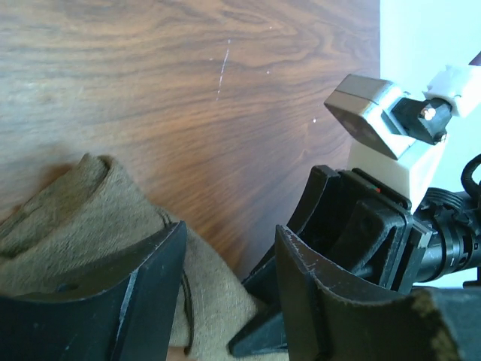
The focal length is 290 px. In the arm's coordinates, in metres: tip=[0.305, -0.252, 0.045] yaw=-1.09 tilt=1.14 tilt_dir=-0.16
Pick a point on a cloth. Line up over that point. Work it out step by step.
Cloth: pixel (92, 213)
Spot straight below the gripper: (178, 223)
Offset right in the picture ≈ -0.057 m
Offset up in the picture ≈ 0.013 m
Picture right, in the arm's axes = (cos(yaw), sin(yaw)) = (cos(-1.09), sin(-1.09)) = (0.462, -0.887)
Picture up, in the arm's axes = (-sin(yaw), cos(yaw)) = (0.887, 0.462)
Move = offset right × picture right + offset up × picture up = -0.057 × (0.462, -0.887) + 0.013 × (0.887, 0.462) = (-0.015, 0.057) m
Target = tip + move = (0.305, -0.252) + (-0.015, 0.057) = (0.290, -0.195) m
Length of the move = √((-0.015)² + 0.057²) = 0.059 m
Lined up before the move (within 0.02 m)? 0.059 ≥ 0.02, so no
